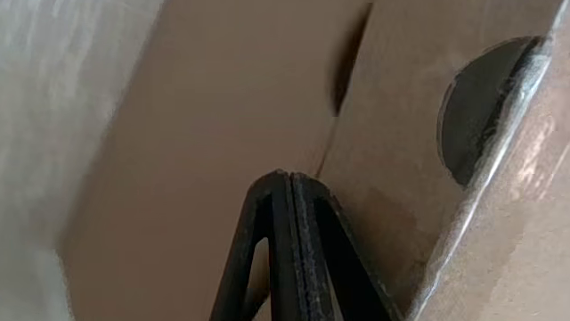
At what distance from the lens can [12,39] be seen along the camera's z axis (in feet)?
0.703

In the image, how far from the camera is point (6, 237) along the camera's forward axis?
0.258 metres

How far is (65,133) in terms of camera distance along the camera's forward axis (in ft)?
0.801

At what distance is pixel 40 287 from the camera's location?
28.2 cm

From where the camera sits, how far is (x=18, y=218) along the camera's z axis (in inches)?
10.06

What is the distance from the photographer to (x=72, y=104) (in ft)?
0.782

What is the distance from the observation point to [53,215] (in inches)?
10.30
